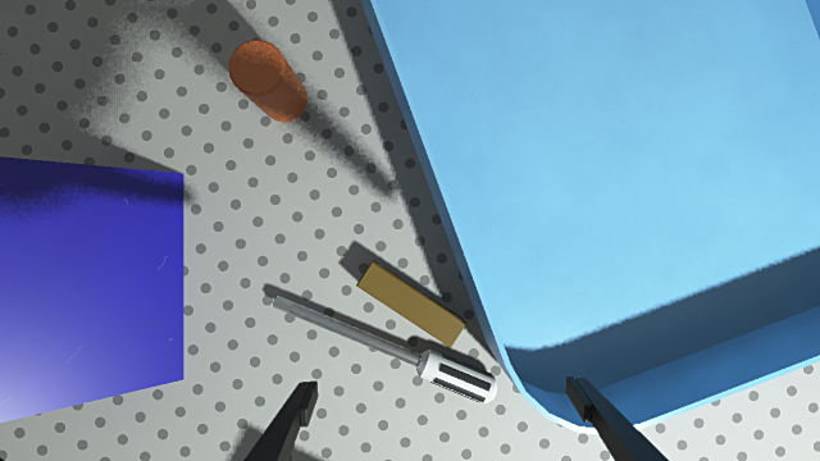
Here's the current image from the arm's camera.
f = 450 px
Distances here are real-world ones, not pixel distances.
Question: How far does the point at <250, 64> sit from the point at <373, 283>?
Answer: 0.12 meters

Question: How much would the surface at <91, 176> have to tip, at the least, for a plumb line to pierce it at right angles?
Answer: 47 deg

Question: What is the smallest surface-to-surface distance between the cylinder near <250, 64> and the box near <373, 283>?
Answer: 0.09 meters

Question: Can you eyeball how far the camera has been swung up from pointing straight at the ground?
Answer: 1 deg

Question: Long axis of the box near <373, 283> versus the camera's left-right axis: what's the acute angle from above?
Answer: 33 deg

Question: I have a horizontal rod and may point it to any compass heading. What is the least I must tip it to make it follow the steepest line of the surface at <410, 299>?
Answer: 1 deg

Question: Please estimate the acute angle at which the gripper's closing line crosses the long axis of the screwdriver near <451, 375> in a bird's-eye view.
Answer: 24 deg

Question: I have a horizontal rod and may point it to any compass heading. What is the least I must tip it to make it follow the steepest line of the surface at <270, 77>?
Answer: 1 deg

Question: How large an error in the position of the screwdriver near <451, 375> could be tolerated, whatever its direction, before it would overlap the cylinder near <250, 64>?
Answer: 0.09 meters

